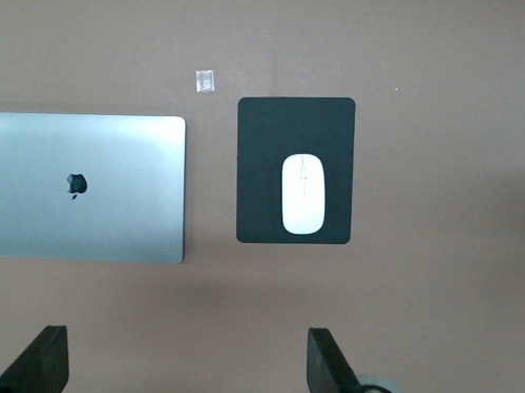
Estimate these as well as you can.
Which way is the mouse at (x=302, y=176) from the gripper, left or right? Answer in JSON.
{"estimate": "right"}
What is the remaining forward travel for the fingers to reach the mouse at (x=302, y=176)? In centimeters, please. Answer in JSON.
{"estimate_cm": 41}
